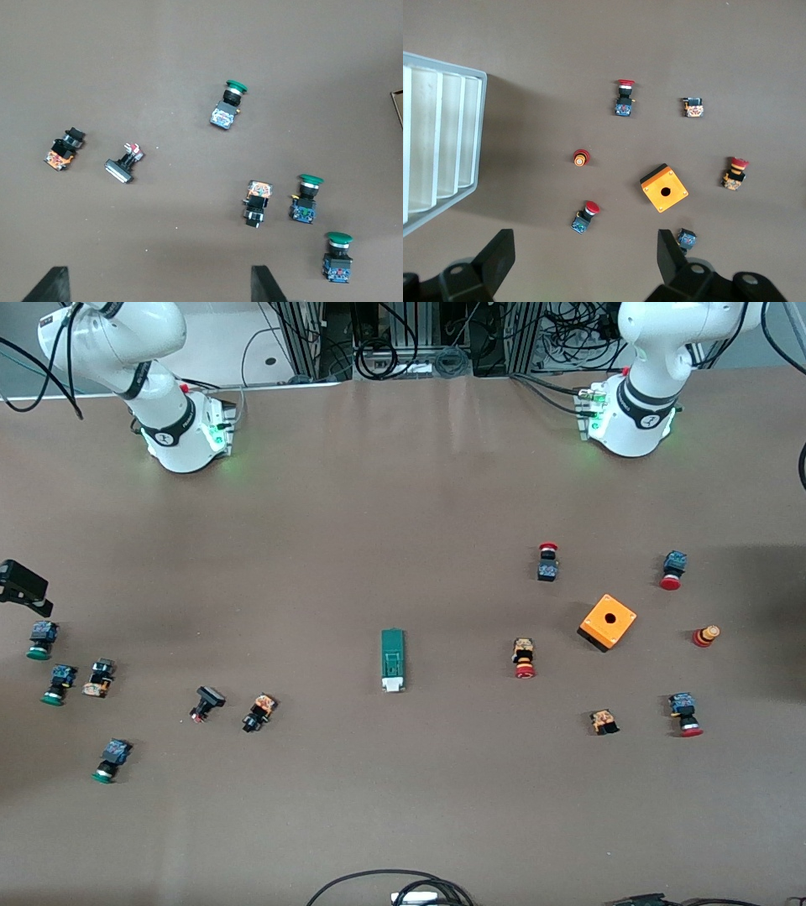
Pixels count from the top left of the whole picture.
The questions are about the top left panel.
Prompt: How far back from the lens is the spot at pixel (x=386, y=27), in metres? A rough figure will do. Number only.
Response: 0.56

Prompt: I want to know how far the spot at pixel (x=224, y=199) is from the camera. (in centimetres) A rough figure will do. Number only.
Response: 55

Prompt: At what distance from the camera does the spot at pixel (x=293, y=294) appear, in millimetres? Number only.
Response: 544

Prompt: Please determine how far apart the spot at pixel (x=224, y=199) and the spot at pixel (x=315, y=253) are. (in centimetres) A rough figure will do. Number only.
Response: 18

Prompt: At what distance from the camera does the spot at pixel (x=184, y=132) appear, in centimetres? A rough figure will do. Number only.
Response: 55

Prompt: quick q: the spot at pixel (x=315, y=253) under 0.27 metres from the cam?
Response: no

